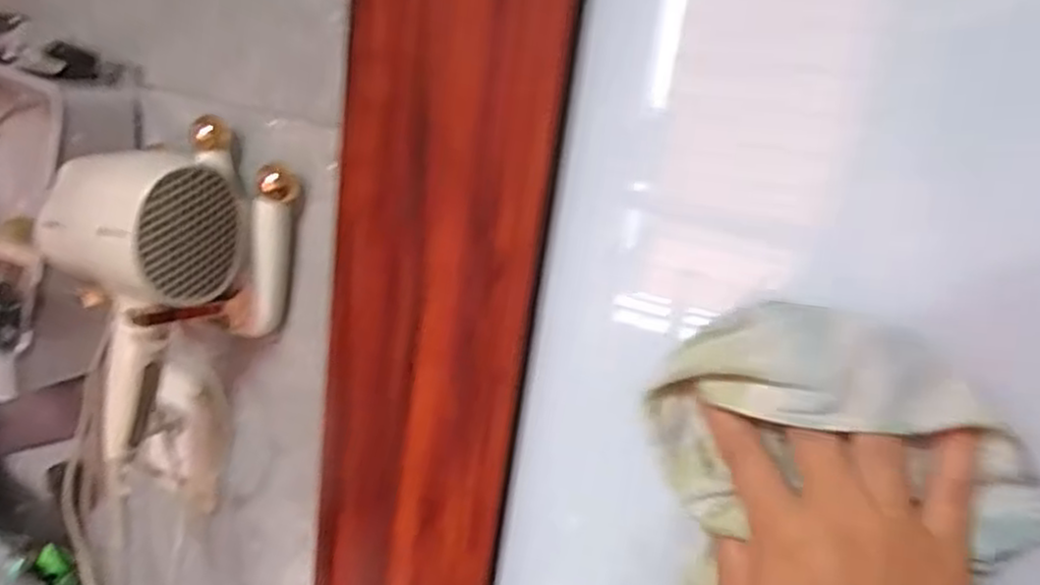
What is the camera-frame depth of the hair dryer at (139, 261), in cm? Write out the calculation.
Edge pixels: (118, 152), (118, 458)
Actual span across the view ≈ 22.3 cm
Span in pixels = 458 − 152 = 306 px
Focal length ≈ 770 px
Distance from the camera = focal length × actual span ÷ span in pixels = 770 × 22.3 ÷ 306 = 56.1 cm
